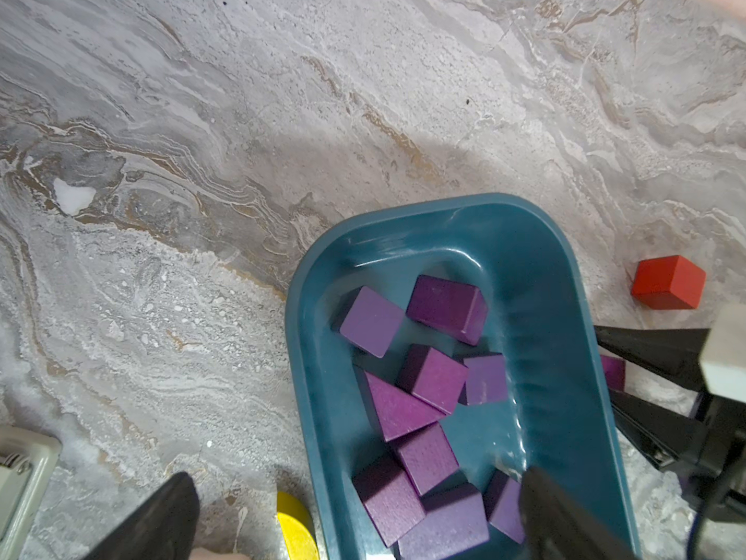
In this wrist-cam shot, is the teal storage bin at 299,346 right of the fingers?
no
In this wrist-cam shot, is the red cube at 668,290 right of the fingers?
yes
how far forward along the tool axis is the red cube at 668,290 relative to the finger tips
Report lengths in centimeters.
Around 16.5 centimeters forward.
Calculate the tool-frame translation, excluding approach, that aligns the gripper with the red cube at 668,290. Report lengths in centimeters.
Move 22.7 centimeters right and 3.1 centimeters down.
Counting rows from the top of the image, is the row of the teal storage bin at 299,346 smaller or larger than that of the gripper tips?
The row number is smaller for the teal storage bin at 299,346.
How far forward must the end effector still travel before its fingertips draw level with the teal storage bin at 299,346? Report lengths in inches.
Close to 2.7 inches.
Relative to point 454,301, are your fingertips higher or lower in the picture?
The fingertips are lower in the picture.
